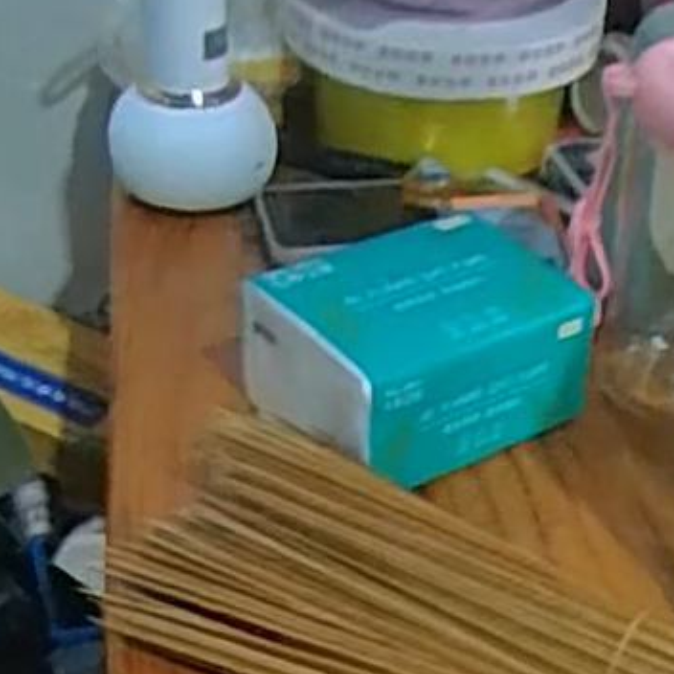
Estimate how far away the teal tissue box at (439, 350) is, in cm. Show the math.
Endpoints: (240, 346), (592, 346)
Real span ≈ 14.9 cm
Span in pixels = 592 - 240 = 352 px
Focal length ≈ 1280 px
Depth = focal length · real span / span in pixels = 1280 · 14.9 / 352 = 54.2 cm
